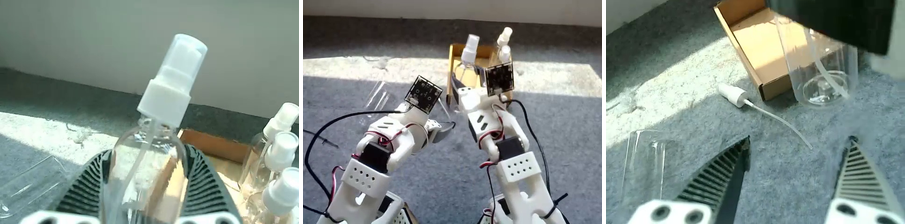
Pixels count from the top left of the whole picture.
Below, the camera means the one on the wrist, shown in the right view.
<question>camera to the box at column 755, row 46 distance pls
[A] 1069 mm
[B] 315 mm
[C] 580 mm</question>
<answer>B</answer>
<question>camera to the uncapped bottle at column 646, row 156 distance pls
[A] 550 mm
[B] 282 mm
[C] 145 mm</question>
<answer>B</answer>
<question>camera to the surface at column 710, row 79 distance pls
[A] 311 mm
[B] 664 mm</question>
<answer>A</answer>
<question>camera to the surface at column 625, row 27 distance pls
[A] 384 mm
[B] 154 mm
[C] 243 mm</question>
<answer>A</answer>
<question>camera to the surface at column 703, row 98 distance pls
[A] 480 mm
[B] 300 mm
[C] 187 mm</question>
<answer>B</answer>
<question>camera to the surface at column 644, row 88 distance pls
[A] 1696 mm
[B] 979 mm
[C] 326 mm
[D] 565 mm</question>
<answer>C</answer>
